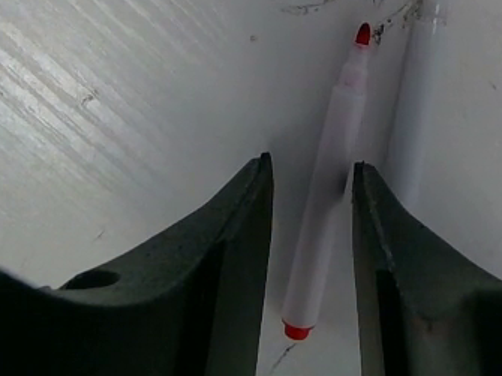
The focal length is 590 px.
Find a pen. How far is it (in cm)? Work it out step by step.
Pixel: (346, 107)
Opposite edges: (295, 338), (365, 24)
Apparent span = √((365 - 295)² + (338 - 24)²) = 322 px
Actual span ≈ 8.8 cm
Depth = focal length × actual span / apparent span = 590 × 8.8 / 322 = 16.1 cm
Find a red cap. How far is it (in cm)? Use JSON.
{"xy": [297, 333], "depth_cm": 16.1}
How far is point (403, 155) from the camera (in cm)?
15.9
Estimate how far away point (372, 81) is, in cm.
15.2
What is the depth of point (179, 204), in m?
0.154
